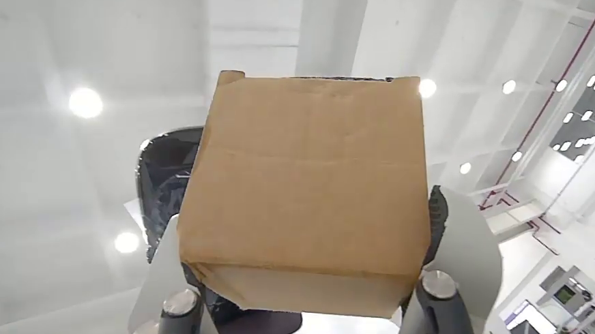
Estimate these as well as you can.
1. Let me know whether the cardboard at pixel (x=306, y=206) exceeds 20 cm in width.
No
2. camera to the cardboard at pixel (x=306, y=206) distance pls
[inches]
4.2 in from the camera.
